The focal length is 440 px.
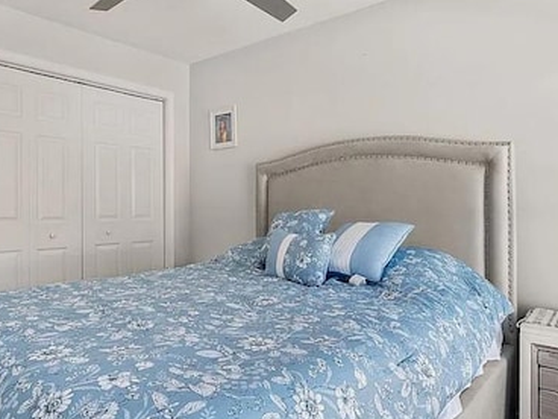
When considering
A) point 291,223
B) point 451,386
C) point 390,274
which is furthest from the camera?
point 291,223

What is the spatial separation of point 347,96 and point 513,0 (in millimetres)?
986

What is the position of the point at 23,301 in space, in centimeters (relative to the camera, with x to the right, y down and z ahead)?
(-98, 35, 164)

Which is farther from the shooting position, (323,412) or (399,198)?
(399,198)

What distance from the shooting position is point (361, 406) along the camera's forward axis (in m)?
1.10

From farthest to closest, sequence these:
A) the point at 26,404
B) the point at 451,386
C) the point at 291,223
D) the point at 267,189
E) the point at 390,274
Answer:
the point at 267,189 → the point at 291,223 → the point at 390,274 → the point at 451,386 → the point at 26,404

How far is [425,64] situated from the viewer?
2.59m

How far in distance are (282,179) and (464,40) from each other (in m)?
1.34

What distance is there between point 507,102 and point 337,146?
942mm

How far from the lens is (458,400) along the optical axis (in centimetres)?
160

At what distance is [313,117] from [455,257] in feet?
4.28

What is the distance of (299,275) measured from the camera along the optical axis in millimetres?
2126

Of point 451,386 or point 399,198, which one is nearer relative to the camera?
point 451,386

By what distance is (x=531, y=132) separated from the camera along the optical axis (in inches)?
89.3

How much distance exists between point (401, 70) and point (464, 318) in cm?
152

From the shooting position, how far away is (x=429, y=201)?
8.03 ft

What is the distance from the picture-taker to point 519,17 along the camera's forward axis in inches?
89.8

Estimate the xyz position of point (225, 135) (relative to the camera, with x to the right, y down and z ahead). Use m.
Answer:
(-0.44, -0.59, 3.55)

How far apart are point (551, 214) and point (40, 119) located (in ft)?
9.92

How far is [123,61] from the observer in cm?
332

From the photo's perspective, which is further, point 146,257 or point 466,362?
point 146,257

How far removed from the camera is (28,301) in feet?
5.40

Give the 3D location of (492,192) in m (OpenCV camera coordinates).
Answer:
(1.05, -0.09, 2.29)
